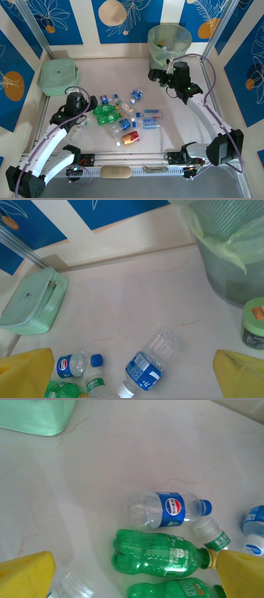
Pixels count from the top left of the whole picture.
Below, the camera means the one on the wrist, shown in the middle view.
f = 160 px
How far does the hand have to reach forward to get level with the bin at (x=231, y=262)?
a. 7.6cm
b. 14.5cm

b.

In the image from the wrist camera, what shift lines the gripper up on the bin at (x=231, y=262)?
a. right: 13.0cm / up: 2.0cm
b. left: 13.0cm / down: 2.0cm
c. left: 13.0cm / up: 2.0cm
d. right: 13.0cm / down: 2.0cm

a.

